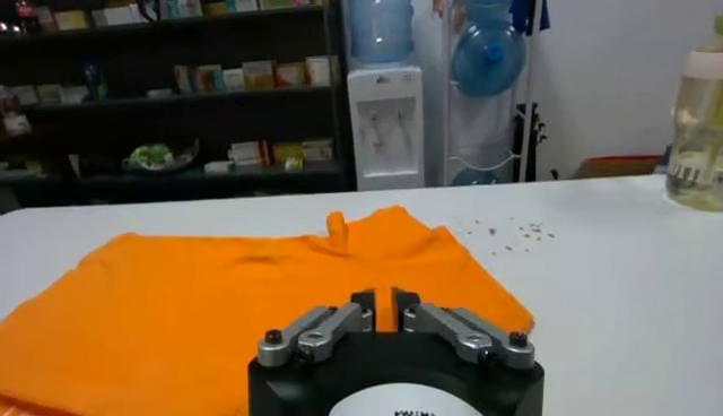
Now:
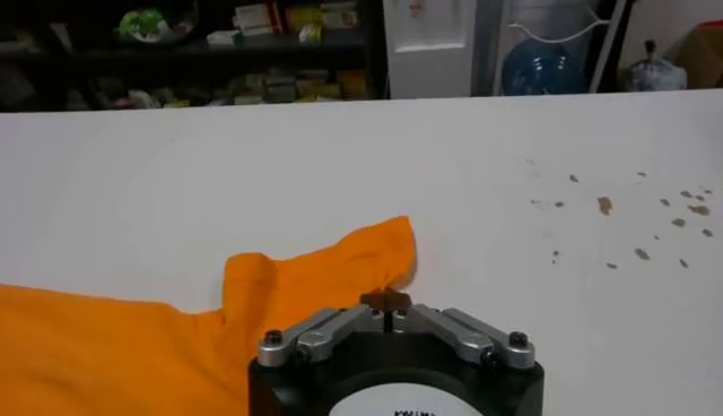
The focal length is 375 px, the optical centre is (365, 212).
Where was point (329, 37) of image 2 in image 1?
[309, 166]
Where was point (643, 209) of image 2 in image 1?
[512, 232]
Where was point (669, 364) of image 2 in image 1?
[518, 285]
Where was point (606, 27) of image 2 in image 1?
[519, 160]
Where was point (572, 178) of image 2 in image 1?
[477, 221]
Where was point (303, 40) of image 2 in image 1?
[288, 168]
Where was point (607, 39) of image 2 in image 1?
[521, 167]
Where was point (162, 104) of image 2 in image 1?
hidden
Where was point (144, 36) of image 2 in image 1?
[149, 165]
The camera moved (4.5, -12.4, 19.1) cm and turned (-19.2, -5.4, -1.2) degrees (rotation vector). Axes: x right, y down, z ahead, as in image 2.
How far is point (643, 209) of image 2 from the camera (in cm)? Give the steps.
Same point in image 1: (512, 232)
Lens distortion: small
Without the rotation = (512, 232) rotated by (19.2, 5.4, 1.2) degrees = (562, 105)
Disparity in y = 105 − 209 = -104 px
Pixels from centre = 105 − 212 = -107 px
Depth = (focal length × move down − pixels from centre × move ahead) / disparity = (375 × (-12.4) − (-107) × 19.1) / (-104) = (-4650 − (-2043.7)) / (-104) = -2606.3 / (-104) = 25.1 cm
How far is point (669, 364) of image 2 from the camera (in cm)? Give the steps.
Same point in image 1: (518, 285)
Lens distortion: small
Without the rotation = (518, 285) rotated by (19.2, 5.4, 1.2) degrees = (559, 162)
Disparity in y = 162 − 364 = -202 px
Pixels from centre = 162 − 212 = -50 px
Depth = (focal length × move down − pixels from centre × move ahead) / disparity = (375 × (-12.4) − (-50) × 19.1) / (-202) = (-4650 − (-955)) / (-202) = -3695 / (-202) = 18.3 cm
